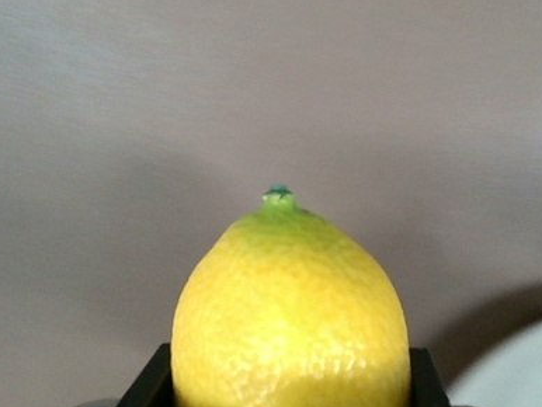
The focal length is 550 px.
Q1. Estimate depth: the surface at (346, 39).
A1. About 23.2 centimeters.

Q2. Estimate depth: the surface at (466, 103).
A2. About 23.3 centimeters.

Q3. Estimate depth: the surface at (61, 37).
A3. About 23.9 centimeters.

